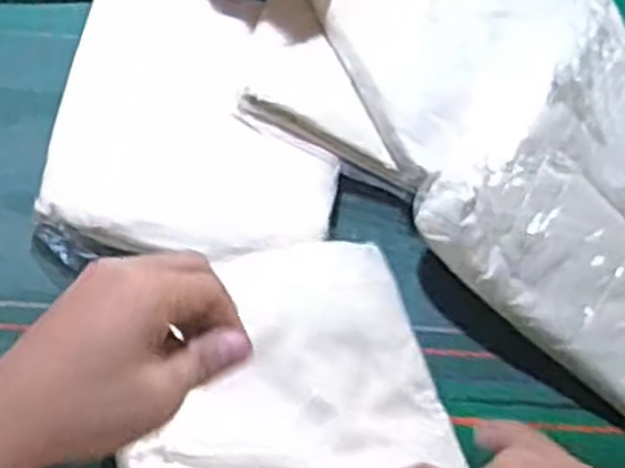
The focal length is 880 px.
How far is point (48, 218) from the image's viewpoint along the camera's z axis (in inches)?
22.61

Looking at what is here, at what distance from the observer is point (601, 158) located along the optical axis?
24.08 inches

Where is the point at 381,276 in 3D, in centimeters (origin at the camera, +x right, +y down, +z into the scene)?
(4.3, 2.9, 61.2)

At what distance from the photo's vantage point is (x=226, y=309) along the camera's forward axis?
39.2 centimetres

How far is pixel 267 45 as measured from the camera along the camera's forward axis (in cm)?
64.4

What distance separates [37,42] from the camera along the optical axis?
0.694 m

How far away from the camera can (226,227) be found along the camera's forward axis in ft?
1.941

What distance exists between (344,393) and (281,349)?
0.048 meters

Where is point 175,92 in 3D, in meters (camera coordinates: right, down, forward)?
(-0.101, -0.102, 0.625)

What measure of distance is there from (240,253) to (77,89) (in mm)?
174

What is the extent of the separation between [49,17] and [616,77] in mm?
425

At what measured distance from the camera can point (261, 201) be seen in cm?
60.8

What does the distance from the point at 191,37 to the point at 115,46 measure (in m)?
0.056

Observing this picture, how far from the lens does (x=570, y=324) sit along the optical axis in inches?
24.08

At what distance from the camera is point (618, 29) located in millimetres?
670

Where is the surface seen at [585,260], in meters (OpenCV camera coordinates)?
(0.173, 0.017, 0.609)
